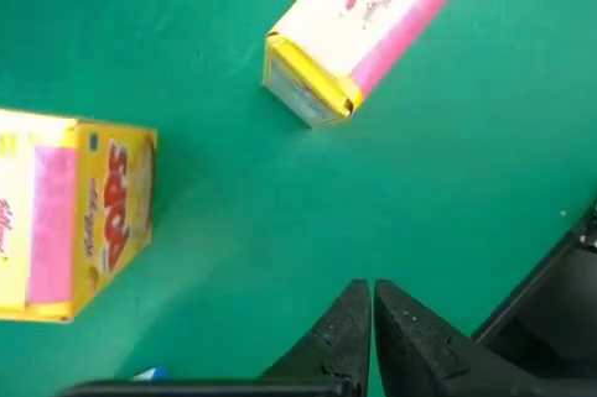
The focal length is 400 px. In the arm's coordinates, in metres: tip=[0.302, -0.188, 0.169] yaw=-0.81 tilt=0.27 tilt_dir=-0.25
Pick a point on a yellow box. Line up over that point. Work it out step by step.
Yellow box: at (42, 212)
Where the gripper would land: (294, 205)
Offset right in the image ≈ -0.098 m
Offset up in the image ≈ 0.019 m
Image right, in the arm's axes = (cos(yaw), sin(yaw)) = (cos(-0.81), sin(-0.81)) = (0.689, -0.724)
Image up, in the arm's axes = (-sin(yaw), cos(yaw)) = (0.724, 0.689)
Move = offset right × image right + offset up × image up = -0.098 × (0.689, -0.724) + 0.019 × (0.724, 0.689) = (-0.054, 0.084) m
New position = tip + move = (0.302, -0.188) + (-0.054, 0.084) = (0.248, -0.104) m
Distance to move = √((-0.054)² + 0.084²) = 0.100 m
Lined up before the move (within 0.02 m)? 0.100 ≥ 0.02, so no
